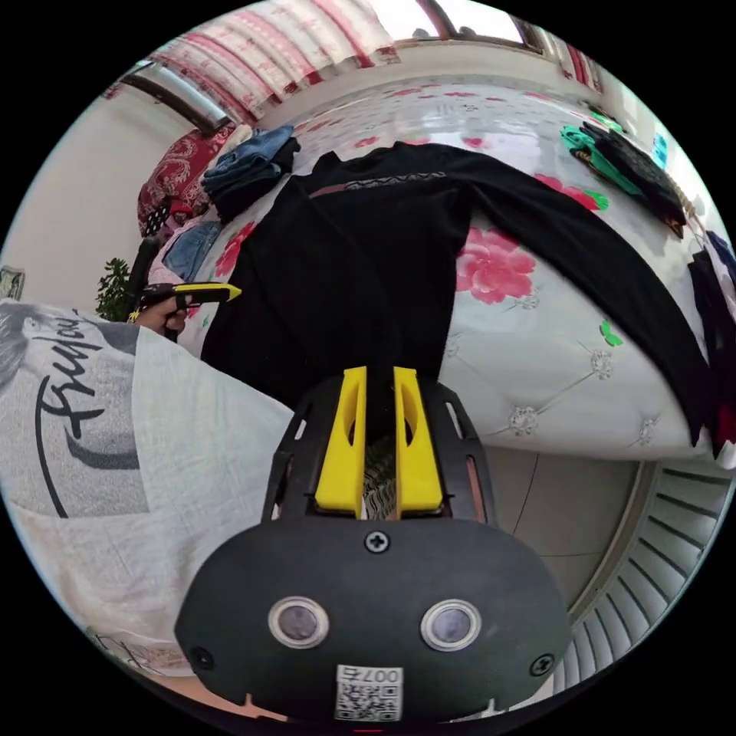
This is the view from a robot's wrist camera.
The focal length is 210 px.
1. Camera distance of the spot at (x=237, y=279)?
about 43.5 cm
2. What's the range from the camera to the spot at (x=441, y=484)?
about 6.3 cm
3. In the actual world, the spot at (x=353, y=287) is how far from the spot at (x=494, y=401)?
about 24.4 cm
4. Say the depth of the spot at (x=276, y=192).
about 54.1 cm
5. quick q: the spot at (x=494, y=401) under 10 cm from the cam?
no
